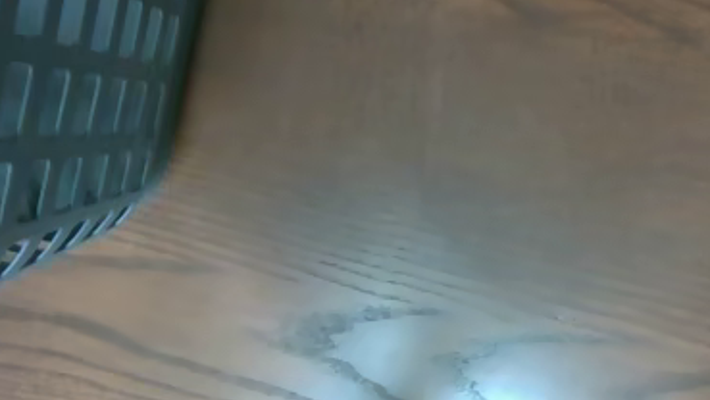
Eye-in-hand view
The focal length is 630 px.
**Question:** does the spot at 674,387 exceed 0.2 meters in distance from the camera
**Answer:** yes

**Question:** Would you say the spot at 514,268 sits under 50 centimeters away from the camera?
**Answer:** yes

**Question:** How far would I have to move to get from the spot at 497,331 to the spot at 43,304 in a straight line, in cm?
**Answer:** They're about 29.6 centimeters apart.

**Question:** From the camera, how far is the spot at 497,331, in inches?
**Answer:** Estimated at 14.9 inches.

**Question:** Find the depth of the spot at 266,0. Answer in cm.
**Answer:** Close to 39.1 centimeters.

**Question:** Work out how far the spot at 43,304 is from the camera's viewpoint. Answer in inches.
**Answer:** About 17.4 inches from the camera.

